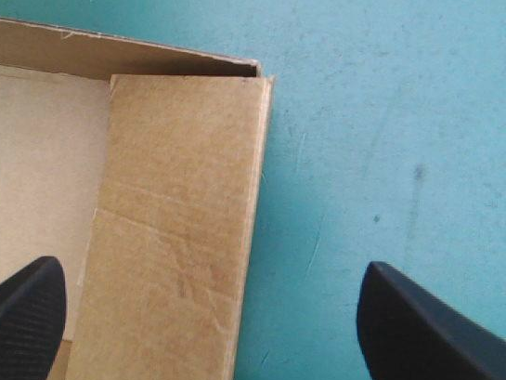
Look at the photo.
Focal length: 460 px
**Question:** the box at <7, 145> less than 13 cm from the end effector fingertips
(1) No
(2) Yes
**Answer:** 1

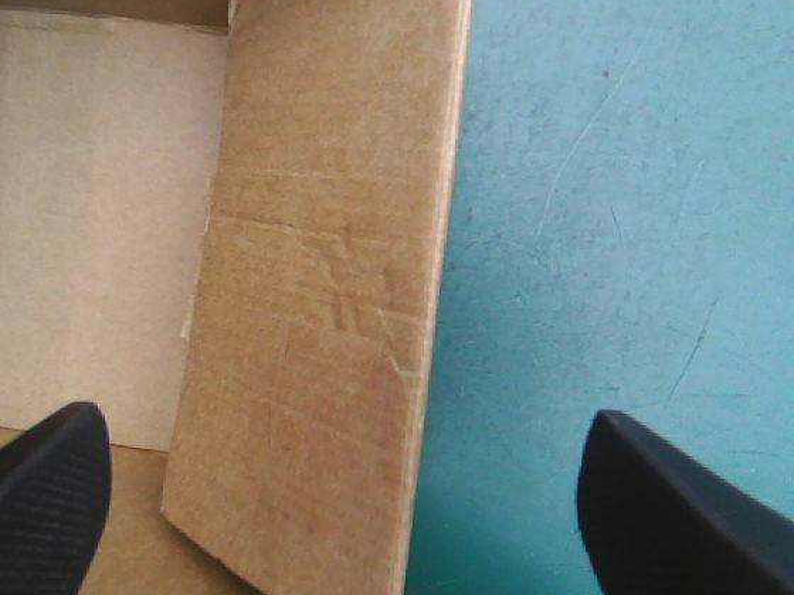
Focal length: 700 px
**Question:** the box at <90, 240> less than 9 cm from the end effector fingertips
(1) No
(2) Yes
**Answer:** 1

